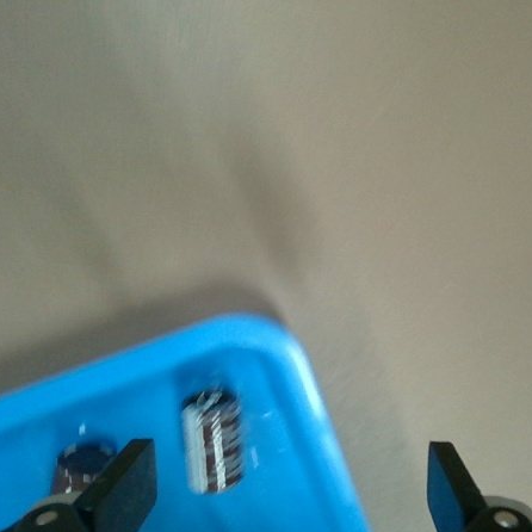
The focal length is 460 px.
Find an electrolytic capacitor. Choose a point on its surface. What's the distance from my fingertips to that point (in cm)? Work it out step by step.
Where the fingertips would meet: at (292, 466), depth ~ 16.4 cm
Electrolytic capacitor: at (212, 410), depth ~ 23.9 cm
Forward = object depth - fingertip depth = 23.9 - 16.4 = 7.5 cm
Right of the fingertips ~ -4.6 cm
Down from the fingertips ~ 0.0 cm
Straight-line distance = sqrt(forward**2 + right**2 + down**2) = sqrt(7.5**2 + (-4.6)**2 + 0.0**2) = 8.8 cm
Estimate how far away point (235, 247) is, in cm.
23.9
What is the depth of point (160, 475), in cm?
25.6
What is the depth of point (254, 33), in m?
0.220
